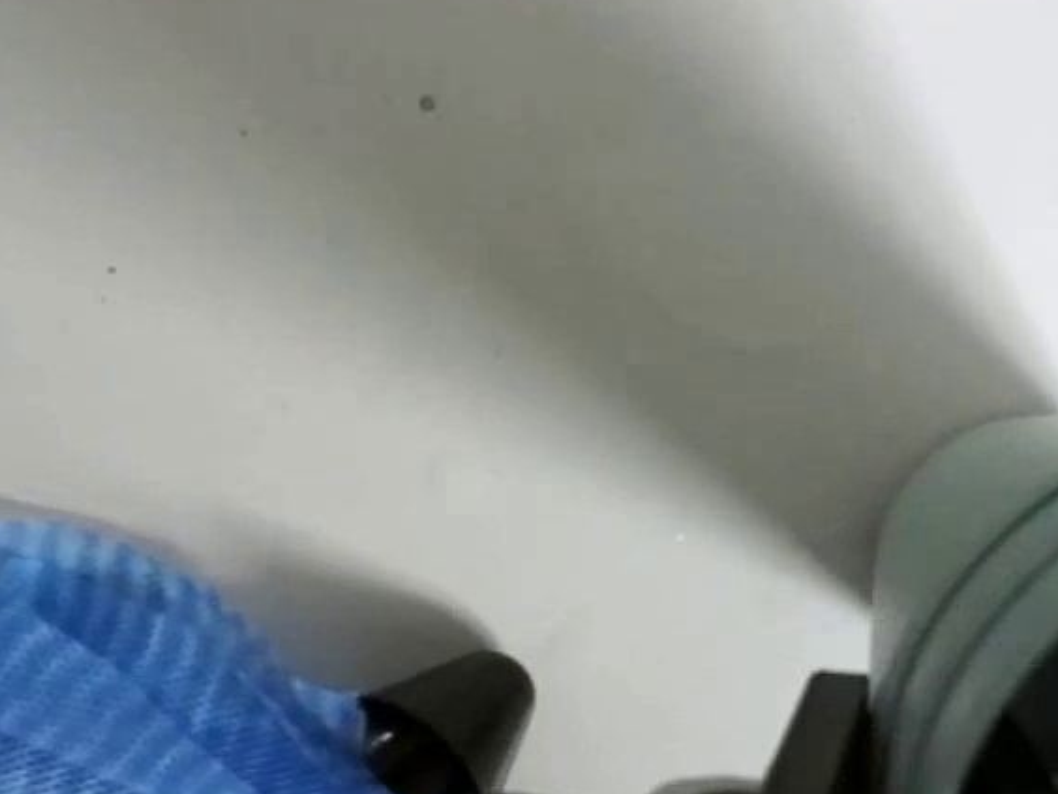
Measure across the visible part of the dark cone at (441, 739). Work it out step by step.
Real size ≈ 3.3 cm
Edges: (372, 769), (531, 702)
Apparent size = √((531 - 372)² + (769 - 702)²) = 173 px
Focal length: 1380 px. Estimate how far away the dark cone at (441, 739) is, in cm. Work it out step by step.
Distance = focal length × real size / apparent size = 1380 × 3.3 / 173 = 26.3 cm
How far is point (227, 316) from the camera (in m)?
0.248
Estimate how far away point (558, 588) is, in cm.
27.3
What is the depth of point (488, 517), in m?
0.266
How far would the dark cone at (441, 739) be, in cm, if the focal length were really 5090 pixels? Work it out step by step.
Distance = focal length × real size / apparent size = 5090 × 3.3 / 173 = 97.1 cm
